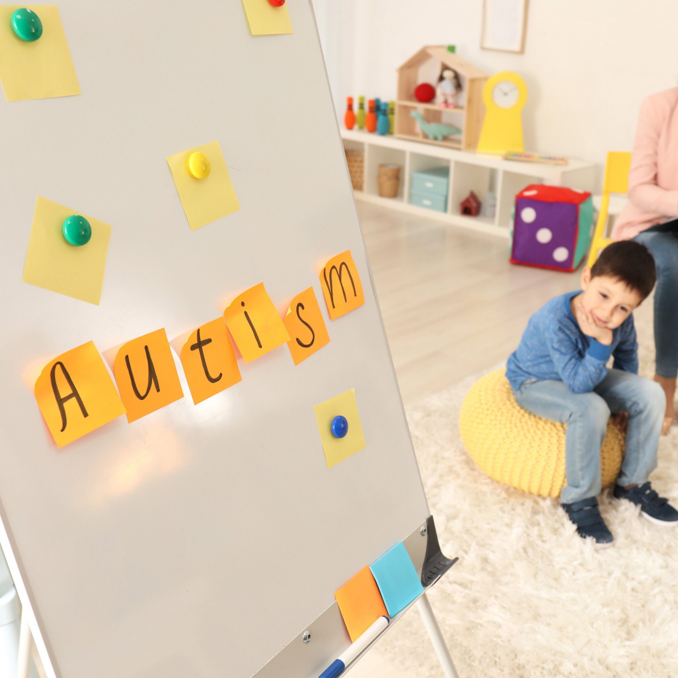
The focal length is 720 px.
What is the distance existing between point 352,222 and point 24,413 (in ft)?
1.41

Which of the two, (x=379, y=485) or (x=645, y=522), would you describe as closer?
(x=379, y=485)

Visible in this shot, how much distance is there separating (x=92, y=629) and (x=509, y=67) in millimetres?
3848

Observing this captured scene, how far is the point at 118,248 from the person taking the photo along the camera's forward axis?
23.5 inches

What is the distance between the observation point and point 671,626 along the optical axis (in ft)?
4.52

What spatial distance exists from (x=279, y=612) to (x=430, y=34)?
4040 millimetres

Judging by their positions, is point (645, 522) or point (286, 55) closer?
point (286, 55)

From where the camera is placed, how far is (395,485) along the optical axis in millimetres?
868

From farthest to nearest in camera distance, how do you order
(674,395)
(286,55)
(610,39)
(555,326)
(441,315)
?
(610,39) > (441,315) > (674,395) > (555,326) > (286,55)

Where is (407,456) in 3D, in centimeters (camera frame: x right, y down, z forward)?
(9, 15, 89)

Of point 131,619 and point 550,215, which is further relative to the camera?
point 550,215

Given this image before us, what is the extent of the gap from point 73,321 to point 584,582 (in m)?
1.29

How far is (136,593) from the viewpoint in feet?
2.01

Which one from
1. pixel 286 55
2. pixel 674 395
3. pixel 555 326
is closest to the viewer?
pixel 286 55

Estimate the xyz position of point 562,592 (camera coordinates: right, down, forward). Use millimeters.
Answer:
(459, 521, 1473)

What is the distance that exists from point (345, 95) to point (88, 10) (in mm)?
4399

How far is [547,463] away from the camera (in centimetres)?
169

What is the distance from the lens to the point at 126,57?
60 centimetres

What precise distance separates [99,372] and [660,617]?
4.17 feet

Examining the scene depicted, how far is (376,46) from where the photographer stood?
4.47m

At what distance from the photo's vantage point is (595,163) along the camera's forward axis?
3.64m

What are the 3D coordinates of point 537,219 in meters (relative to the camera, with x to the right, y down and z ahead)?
(0.92, -0.56, 3.33)

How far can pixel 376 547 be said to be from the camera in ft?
2.74
